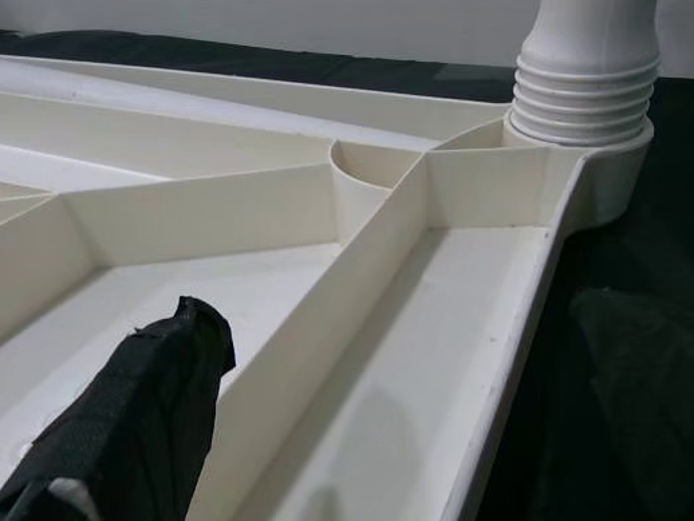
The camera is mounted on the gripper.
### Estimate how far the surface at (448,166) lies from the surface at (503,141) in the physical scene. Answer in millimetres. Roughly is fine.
34 mm

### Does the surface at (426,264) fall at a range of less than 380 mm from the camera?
yes

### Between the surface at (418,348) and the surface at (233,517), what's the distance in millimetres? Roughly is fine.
77 mm

